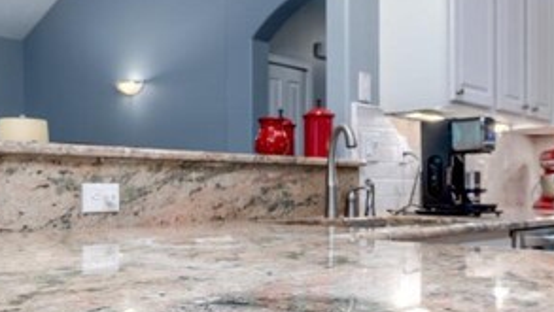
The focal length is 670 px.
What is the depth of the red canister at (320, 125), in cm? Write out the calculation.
Edges: (319, 99), (316, 157)
True span ≈ 23.2 cm
Span in the image = √((319 − 316)² + (157 − 99)²) = 58 px
Depth = focal length × true span ÷ span in the image = 670 × 23.2 ÷ 58 = 268.0 cm
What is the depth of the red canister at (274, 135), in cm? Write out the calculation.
Edges: (274, 115), (274, 155)
True span ≈ 15.2 cm
Span in the image = 155 − 115 = 40 px
Depth = focal length × true span ÷ span in the image = 670 × 15.2 ÷ 40 = 254.6 cm
